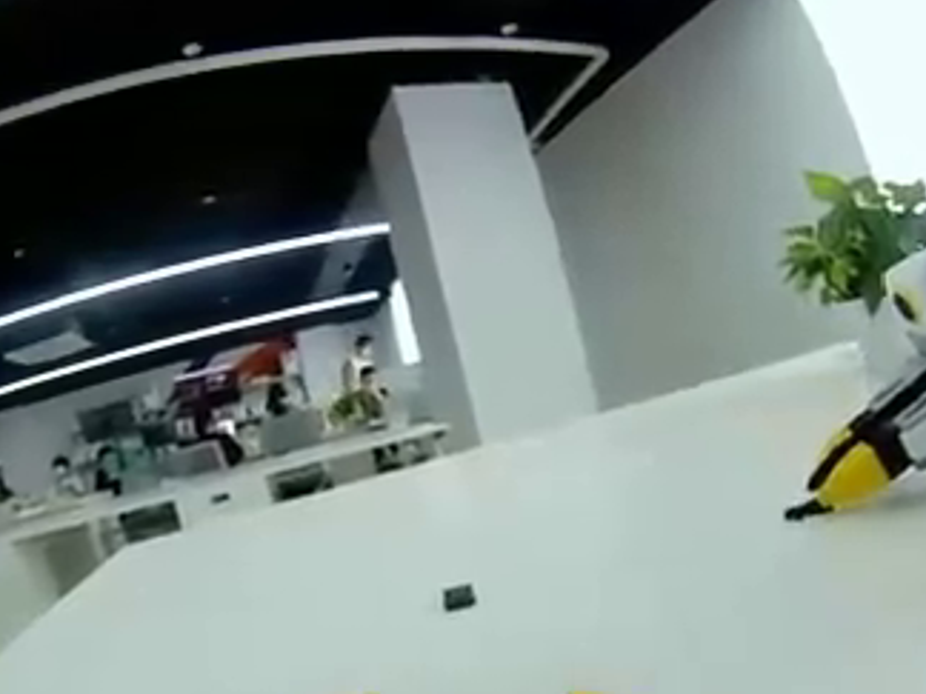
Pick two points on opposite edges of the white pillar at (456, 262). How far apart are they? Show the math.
True size ≈ 92.0 cm
Endpoints: (400, 276), (556, 238)
Apparent size = √((556 − 400)² + (276 − 238)²) = 161 px
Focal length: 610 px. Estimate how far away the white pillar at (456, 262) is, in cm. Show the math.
Depth = focal length × true size ÷ apparent size = 610 × 92.0 ÷ 161 = 348.6 cm
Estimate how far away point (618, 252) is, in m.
3.546
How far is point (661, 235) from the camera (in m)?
3.162
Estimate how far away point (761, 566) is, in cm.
29.1
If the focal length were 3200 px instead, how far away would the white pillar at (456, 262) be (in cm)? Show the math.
Depth = focal length × true size ÷ apparent size = 3200 × 92.0 ÷ 161 = 1828.6 cm
